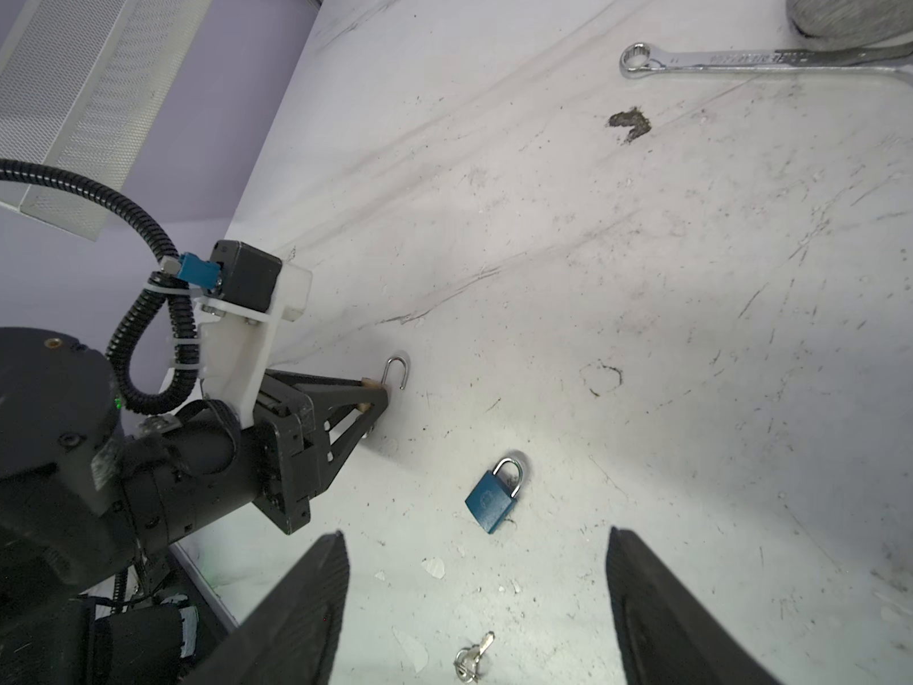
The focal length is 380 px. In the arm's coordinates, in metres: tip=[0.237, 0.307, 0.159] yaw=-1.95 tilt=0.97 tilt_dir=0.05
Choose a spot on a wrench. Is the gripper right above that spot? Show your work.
Wrench: at (790, 59)
Where the gripper would land: (606, 520)
Gap right in the image: about 0.138 m
Gap up in the image: about 0.229 m
Image right, in the arm's axes = (cos(yaw), sin(yaw)) = (cos(-1.95), sin(-1.95)) = (-0.370, -0.929)
Image up, in the arm's axes = (-sin(yaw), cos(yaw)) = (0.929, -0.370)
Move = gap right * image right + gap up * image up = 0.138 * (-0.370, -0.929) + 0.229 * (0.929, -0.370) = (0.162, -0.213) m
Target = tip + move = (0.237, 0.307) + (0.162, -0.213) = (0.399, 0.094) m
Distance to move = sqrt(0.162^2 + (-0.213)^2) = 0.268 m
Lined up (within 0.02 m)? 0.268 >= 0.02, so no
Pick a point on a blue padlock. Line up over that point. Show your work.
Blue padlock: at (491, 501)
Where the gripper would land: (606, 520)
Gap right in the image: about -0.063 m
Gap up in the image: about 0.009 m
Image right, in the arm's axes = (cos(yaw), sin(yaw)) = (cos(-1.95), sin(-1.95)) = (-0.370, -0.929)
Image up, in the arm's axes = (-sin(yaw), cos(yaw)) = (0.929, -0.370)
Move = gap right * image right + gap up * image up = -0.063 * (-0.370, -0.929) + 0.009 * (0.929, -0.370) = (0.032, 0.055) m
Target = tip + move = (0.237, 0.307) + (0.032, 0.055) = (0.269, 0.362) m
Distance to move = sqrt(0.032^2 + 0.055^2) = 0.064 m
Lined up before the move (within 0.02 m)? 0.064 >= 0.02, so no
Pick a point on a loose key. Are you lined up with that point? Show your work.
Loose key: at (473, 655)
Where the gripper would land: (606, 520)
Gap right in the image: about -0.083 m
Gap up in the image: about -0.067 m
Image right, in the arm's axes = (cos(yaw), sin(yaw)) = (cos(-1.95), sin(-1.95)) = (-0.370, -0.929)
Image up, in the arm's axes = (-sin(yaw), cos(yaw)) = (0.929, -0.370)
Move = gap right * image right + gap up * image up = -0.083 * (-0.370, -0.929) + (-0.067) * (0.929, -0.370) = (-0.032, 0.102) m
Target = tip + move = (0.237, 0.307) + (-0.032, 0.102) = (0.205, 0.409) m
Distance to move = sqrt((-0.032)^2 + 0.102^2) = 0.107 m
Lined up (within 0.02 m)? 0.107 >= 0.02, so no
